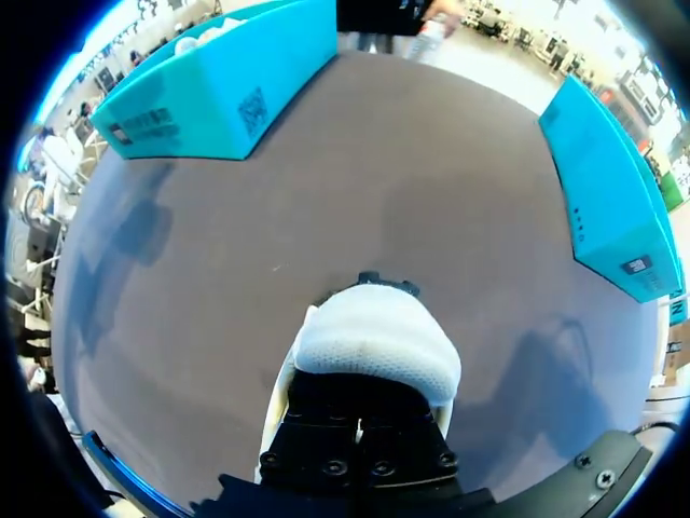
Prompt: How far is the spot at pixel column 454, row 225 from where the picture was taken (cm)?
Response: Around 19.2 cm.

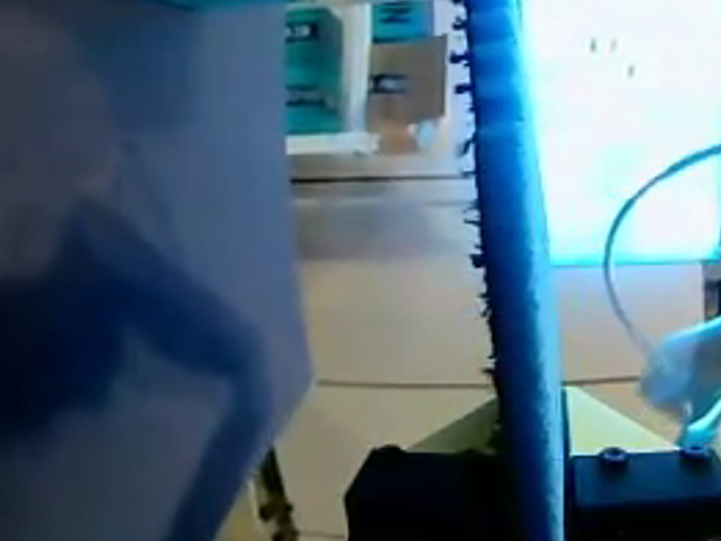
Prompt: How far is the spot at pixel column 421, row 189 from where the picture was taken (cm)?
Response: Around 217.1 cm.

